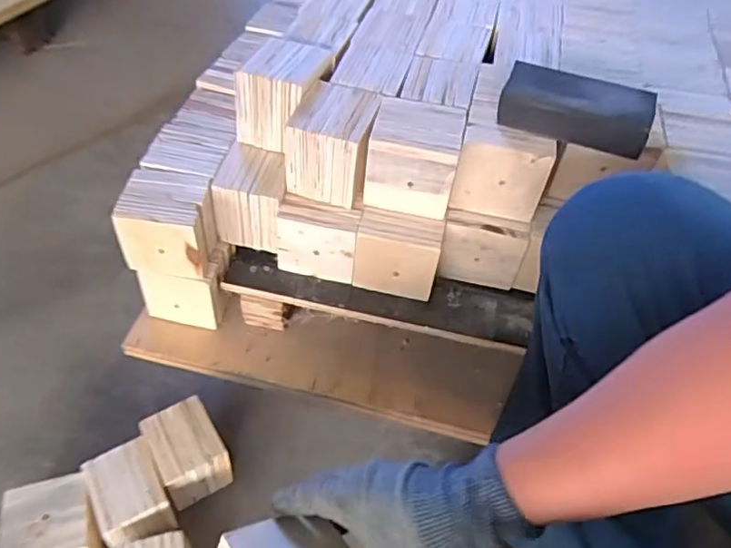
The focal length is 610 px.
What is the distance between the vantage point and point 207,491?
0.77m

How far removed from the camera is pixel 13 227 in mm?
994

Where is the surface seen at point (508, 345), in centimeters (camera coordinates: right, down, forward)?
(16.0, 8.0, 68.9)

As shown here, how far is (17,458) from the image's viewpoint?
30.69 inches

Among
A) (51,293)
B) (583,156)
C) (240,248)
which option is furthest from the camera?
(51,293)

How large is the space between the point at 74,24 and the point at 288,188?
115.1cm

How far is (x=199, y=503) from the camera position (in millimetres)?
771

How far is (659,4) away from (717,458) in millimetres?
699

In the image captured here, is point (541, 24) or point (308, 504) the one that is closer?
point (308, 504)

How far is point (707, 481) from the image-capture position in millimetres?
378

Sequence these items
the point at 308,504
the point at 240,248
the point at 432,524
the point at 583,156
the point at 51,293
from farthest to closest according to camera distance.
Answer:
the point at 51,293 > the point at 240,248 > the point at 583,156 > the point at 308,504 > the point at 432,524

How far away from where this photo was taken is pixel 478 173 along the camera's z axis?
25.43 inches

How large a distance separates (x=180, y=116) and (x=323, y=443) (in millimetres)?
475

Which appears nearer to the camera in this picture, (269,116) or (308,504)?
(308,504)

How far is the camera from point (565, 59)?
2.412ft

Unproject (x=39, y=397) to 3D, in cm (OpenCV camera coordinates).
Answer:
(-45.4, 17.3, 81.8)

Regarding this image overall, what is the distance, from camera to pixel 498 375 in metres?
0.73

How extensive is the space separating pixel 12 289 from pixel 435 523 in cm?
83.3

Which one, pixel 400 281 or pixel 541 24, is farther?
pixel 541 24

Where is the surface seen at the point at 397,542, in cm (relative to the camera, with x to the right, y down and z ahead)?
(2.1, 18.3, 41.5)

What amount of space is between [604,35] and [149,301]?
65.8 centimetres

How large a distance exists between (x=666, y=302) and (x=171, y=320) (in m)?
0.55

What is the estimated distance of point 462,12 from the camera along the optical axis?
80.5cm
